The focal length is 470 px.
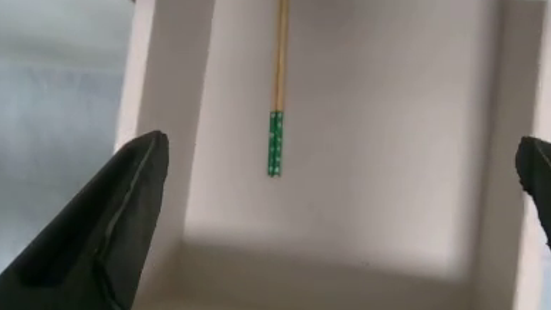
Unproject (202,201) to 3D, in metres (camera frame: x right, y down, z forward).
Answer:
(-0.081, 0.052, 0.530)

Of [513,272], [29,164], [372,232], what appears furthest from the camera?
[29,164]

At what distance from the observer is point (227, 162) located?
52.6cm

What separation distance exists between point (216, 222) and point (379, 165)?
0.191 metres

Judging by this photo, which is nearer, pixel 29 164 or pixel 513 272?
pixel 513 272

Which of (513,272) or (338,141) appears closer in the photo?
(513,272)

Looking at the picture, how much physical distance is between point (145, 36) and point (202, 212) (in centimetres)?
20.8

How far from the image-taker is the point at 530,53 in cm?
37.2

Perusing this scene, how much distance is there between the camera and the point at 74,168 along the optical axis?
3.123 ft

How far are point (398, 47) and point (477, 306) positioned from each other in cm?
27.8

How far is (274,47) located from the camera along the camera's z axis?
0.521 meters

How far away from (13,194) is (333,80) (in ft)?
2.533

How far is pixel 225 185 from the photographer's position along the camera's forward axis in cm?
52.6

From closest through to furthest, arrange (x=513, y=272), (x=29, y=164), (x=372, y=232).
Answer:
(x=513, y=272), (x=372, y=232), (x=29, y=164)

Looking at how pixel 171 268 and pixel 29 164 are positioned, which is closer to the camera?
pixel 171 268

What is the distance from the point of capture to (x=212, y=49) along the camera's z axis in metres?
0.529

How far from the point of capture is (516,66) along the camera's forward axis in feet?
1.333

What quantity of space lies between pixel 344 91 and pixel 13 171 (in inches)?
30.47

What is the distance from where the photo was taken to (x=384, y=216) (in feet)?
1.612

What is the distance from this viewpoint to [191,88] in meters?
0.500

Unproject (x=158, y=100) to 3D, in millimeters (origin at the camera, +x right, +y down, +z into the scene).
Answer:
(-105, -50, 433)

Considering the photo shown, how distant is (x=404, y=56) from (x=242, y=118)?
0.624 feet

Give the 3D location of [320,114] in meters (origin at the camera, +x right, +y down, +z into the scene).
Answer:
(0.050, -0.045, 0.511)
